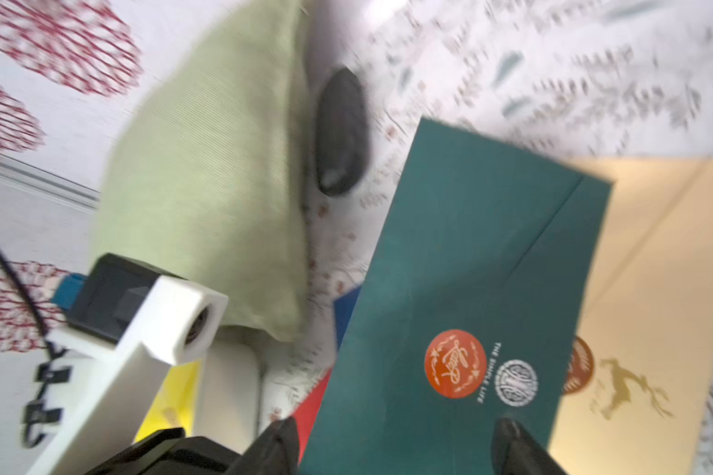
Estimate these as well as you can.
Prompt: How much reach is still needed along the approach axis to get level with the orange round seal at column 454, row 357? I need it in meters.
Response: 0.045

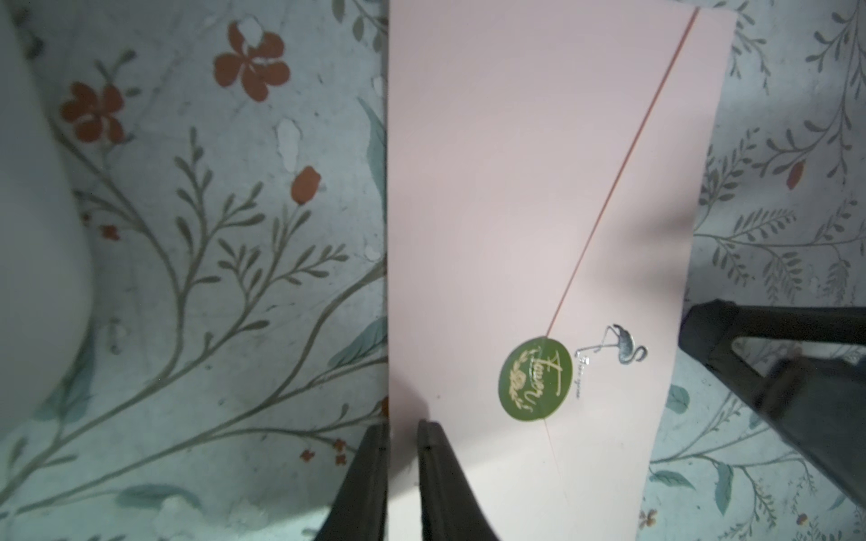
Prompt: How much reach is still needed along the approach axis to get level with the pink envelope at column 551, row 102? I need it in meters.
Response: 0.036

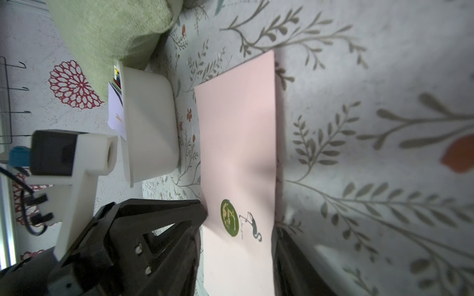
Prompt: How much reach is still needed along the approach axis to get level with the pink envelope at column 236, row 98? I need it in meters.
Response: 0.063

